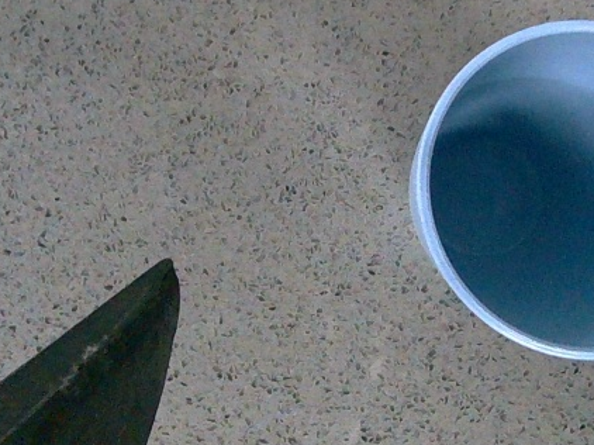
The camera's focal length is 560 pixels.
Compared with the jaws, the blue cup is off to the right.
